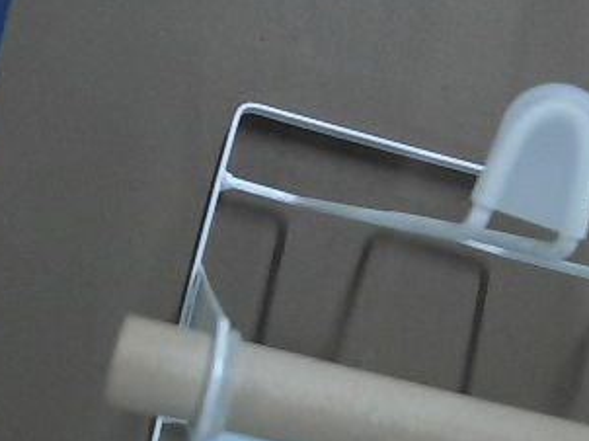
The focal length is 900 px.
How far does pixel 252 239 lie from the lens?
30.4 centimetres

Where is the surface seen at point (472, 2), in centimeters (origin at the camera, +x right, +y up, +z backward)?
(6.3, 7.7, -31.6)

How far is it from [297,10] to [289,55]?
16 mm

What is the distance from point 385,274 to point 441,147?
48 millimetres

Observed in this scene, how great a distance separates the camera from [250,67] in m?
0.306

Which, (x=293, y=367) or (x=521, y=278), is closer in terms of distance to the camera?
(x=293, y=367)

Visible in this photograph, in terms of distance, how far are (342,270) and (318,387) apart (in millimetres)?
174

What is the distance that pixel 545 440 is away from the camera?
0.456 ft

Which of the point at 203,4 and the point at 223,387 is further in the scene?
the point at 203,4

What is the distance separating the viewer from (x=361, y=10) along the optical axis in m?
0.311

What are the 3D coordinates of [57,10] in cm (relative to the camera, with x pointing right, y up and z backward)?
(-7.9, 7.0, -29.9)

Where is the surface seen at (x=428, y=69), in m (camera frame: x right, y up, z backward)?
(0.047, 0.053, -0.313)

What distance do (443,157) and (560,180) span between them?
149 millimetres

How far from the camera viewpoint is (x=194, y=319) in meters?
0.300

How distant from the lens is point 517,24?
1.042 feet

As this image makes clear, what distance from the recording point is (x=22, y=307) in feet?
0.971

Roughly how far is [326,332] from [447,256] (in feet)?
0.163

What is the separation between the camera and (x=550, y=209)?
157 mm

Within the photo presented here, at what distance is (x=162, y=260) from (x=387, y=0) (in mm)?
118

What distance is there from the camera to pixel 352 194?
30.8 centimetres

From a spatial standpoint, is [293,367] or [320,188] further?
[320,188]
